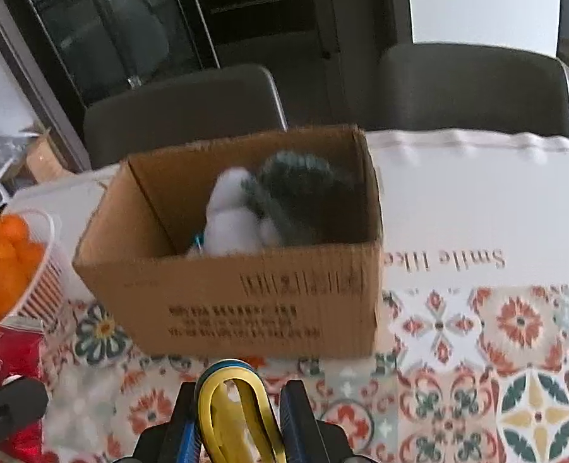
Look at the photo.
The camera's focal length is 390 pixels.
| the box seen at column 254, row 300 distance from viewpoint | 27 cm. |
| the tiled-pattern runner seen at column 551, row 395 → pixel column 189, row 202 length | 41 cm. |
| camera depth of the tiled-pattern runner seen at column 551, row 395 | 28 cm. |
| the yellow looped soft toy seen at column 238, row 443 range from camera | 10 cm. |
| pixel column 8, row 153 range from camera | 142 cm. |
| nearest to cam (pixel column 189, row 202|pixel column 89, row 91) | Pixel column 189, row 202. |
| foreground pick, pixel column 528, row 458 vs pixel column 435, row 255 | Pixel column 528, row 458. |
